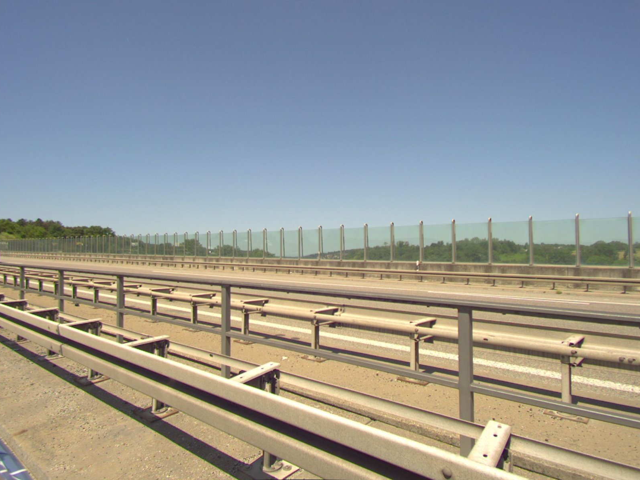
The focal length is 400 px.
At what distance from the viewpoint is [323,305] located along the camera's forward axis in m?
12.0

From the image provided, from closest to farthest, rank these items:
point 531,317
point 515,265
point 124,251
point 531,317 → point 515,265 → point 124,251

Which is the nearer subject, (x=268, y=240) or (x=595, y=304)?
(x=595, y=304)

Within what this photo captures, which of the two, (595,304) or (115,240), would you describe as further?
(115,240)

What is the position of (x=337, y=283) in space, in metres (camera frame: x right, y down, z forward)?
(1.07, 2.57, 24.40)

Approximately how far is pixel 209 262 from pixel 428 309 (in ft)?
97.7

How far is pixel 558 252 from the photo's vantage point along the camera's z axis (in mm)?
20422

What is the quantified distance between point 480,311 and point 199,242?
33.0 meters

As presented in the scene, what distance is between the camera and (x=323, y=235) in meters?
29.7

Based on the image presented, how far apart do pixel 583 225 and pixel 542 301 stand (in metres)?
6.83

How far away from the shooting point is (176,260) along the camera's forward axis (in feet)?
137

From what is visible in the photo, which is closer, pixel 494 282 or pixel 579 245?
pixel 579 245

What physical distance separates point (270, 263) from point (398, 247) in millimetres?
11518

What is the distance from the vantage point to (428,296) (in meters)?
16.3

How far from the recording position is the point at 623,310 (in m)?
12.4

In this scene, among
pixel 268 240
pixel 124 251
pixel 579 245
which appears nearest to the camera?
pixel 579 245

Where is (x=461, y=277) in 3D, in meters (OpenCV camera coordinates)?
(7.63, 1.94, 21.91)

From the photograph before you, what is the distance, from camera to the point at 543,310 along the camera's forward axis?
12.2 meters

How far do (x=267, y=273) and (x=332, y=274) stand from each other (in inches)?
255

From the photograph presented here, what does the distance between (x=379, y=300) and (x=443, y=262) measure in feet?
36.5

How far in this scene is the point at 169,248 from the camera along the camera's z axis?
43567mm

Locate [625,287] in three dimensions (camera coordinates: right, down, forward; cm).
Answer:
(1371, 207, 1858)

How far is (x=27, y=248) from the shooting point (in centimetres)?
7581
